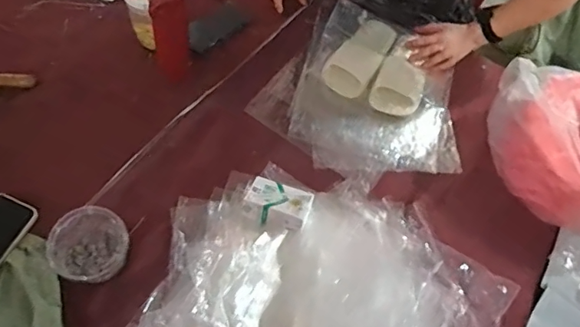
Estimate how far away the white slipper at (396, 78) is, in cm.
103.1
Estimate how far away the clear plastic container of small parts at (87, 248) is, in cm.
77.3
